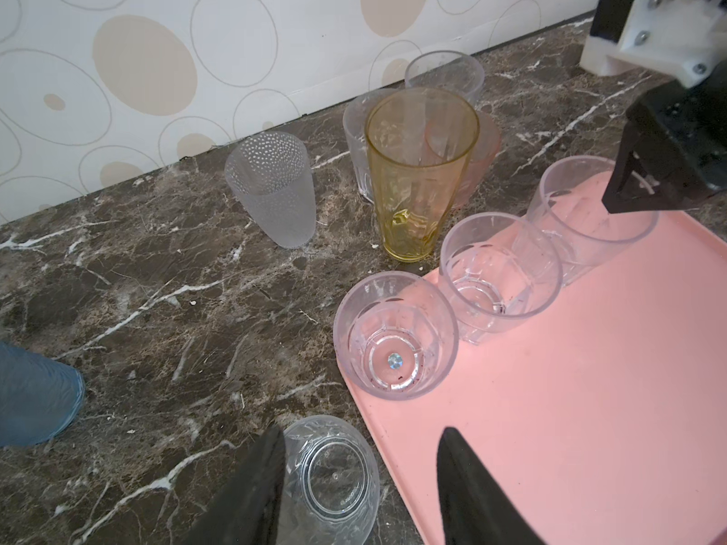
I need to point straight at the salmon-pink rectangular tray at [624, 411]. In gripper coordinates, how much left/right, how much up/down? 220 mm right, 120 mm down
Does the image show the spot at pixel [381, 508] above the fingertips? no
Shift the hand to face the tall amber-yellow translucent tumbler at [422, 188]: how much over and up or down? 48 mm right, 40 mm up
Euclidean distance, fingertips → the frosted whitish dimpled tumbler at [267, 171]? 273 mm
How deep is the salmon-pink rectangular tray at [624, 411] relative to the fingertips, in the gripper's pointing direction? 112 mm
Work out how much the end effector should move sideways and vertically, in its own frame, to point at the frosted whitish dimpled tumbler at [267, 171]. 88 mm left, 35 mm up
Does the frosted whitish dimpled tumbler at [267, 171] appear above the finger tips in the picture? yes
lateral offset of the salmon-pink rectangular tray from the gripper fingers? 220 mm right
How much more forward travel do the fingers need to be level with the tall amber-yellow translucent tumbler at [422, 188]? 162 mm
